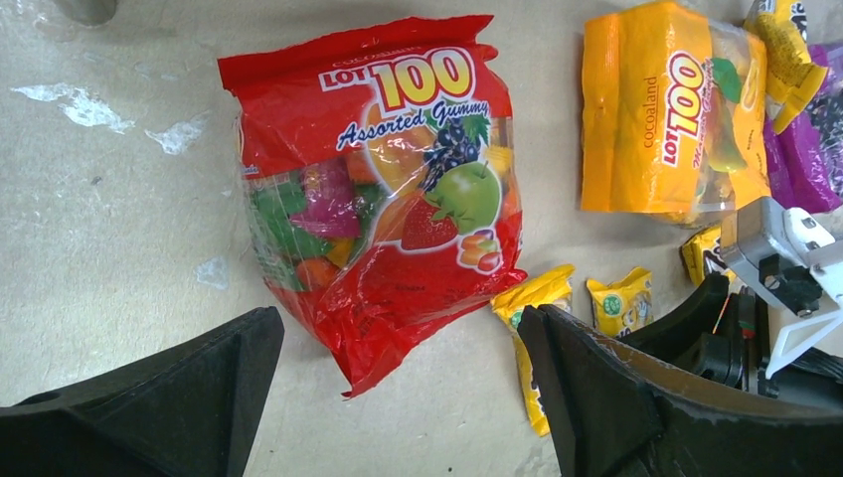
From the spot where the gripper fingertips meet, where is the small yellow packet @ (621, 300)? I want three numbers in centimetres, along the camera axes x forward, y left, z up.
(17.3, -15.4, -1.9)
